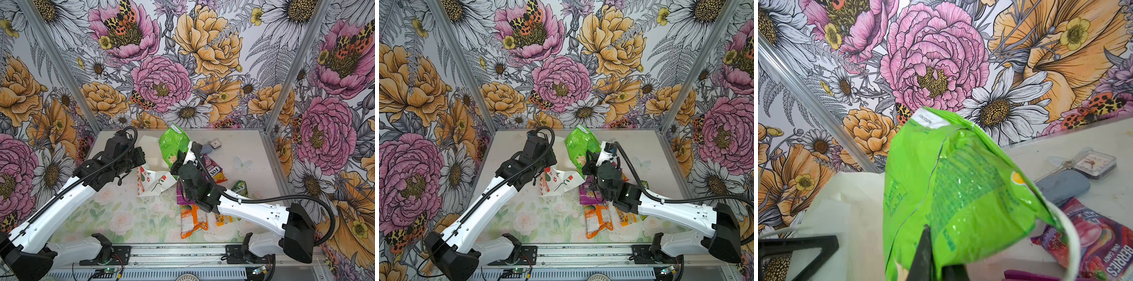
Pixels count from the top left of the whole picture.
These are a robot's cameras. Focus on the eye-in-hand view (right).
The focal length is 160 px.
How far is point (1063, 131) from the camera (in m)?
0.531
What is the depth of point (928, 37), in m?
0.458
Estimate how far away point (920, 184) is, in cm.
12.2
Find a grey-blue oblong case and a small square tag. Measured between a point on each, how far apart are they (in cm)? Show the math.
Grey-blue oblong case: pixel (1064, 186), depth ≈ 35.5 cm
Small square tag: pixel (1095, 164), depth ≈ 36.4 cm
Difference in the image plane ≈ 8.9 cm
Depth difference = 36.4 - 35.5 = 0.9 cm
Distance = sqrt(difference in the image plane^2 + depth difference^2) = sqrt(8.9^2 + 0.9^2) = 8.9 cm
